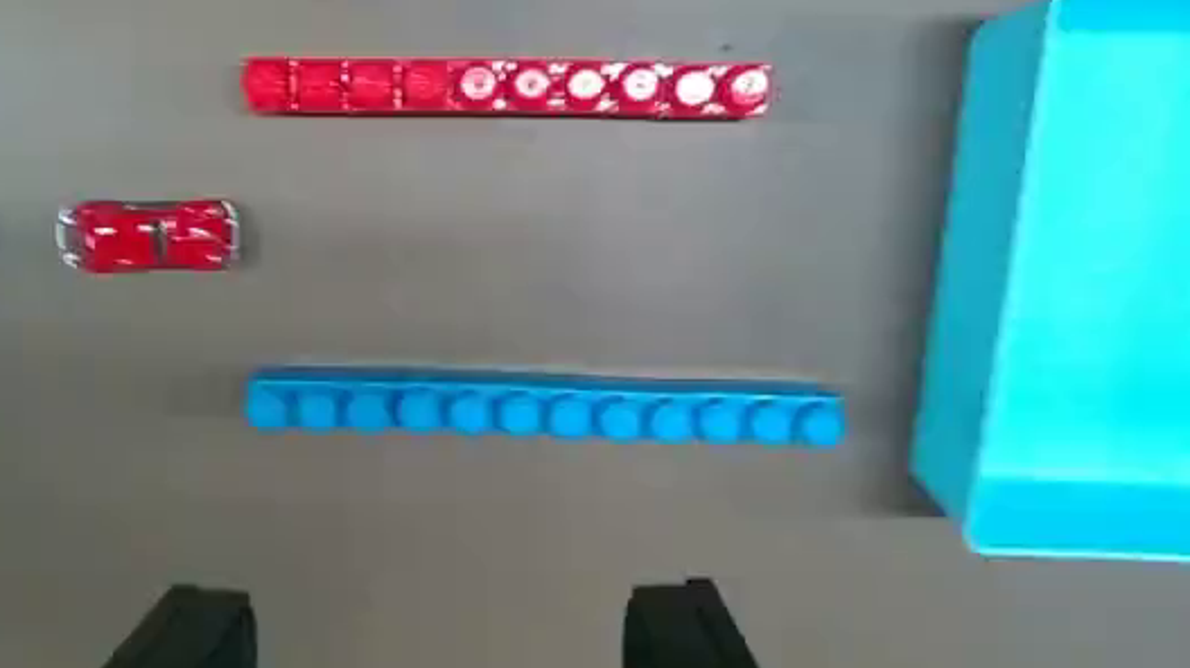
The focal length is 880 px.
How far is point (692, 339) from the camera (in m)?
0.58
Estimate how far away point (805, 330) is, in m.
0.58
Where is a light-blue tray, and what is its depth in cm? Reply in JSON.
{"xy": [956, 296], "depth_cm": 54.0}
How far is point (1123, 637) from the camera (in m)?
0.62
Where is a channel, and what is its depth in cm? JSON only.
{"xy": [515, 240], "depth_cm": 57.1}
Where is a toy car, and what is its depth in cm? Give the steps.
Position in the image: (145, 235)
Opposite edges: (57, 237), (240, 234)
Apparent size = sqrt((240 - 57)**2 + (237 - 234)**2) = 183 px
True size ~ 12.2 cm
Distance from the camera = focal length * true size / apparent size = 880 * 12.2 / 183 = 58.7 cm
